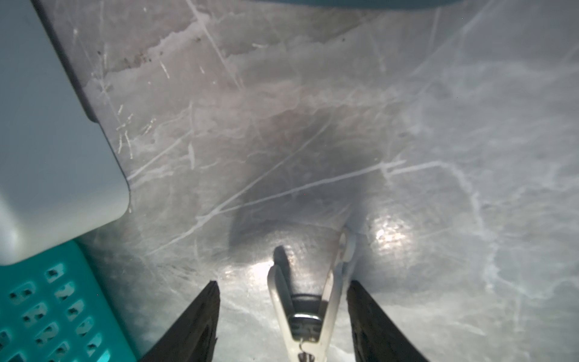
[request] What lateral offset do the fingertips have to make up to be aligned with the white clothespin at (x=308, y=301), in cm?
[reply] right 1.2cm
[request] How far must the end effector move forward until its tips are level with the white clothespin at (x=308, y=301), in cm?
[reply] around 0.5cm
